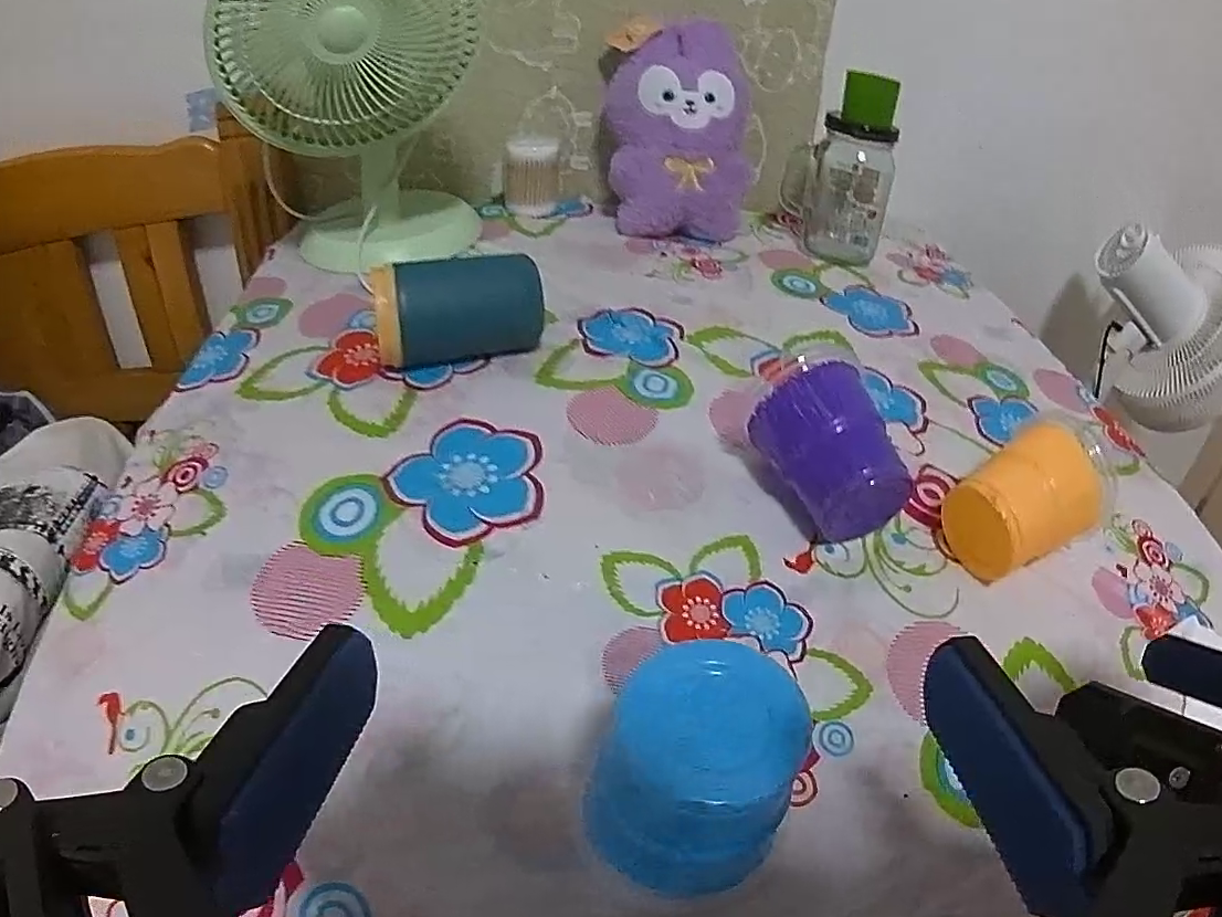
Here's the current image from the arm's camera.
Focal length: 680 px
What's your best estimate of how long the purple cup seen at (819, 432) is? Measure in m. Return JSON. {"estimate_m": 0.090}
